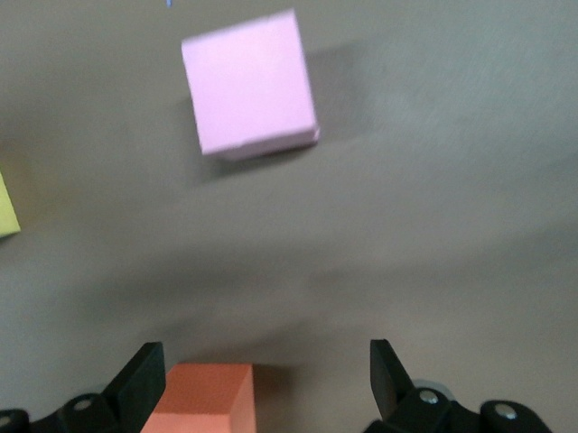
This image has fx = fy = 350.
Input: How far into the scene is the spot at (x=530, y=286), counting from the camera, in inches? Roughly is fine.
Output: 9 inches
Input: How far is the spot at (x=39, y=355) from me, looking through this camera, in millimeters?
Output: 285 millimeters
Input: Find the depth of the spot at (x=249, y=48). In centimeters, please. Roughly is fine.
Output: 19 centimeters
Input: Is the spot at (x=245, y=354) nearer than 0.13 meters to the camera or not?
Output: No
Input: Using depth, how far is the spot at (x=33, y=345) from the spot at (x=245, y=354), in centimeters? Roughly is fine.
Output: 18 centimeters
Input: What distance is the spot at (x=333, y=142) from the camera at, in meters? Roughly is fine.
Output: 0.24 meters
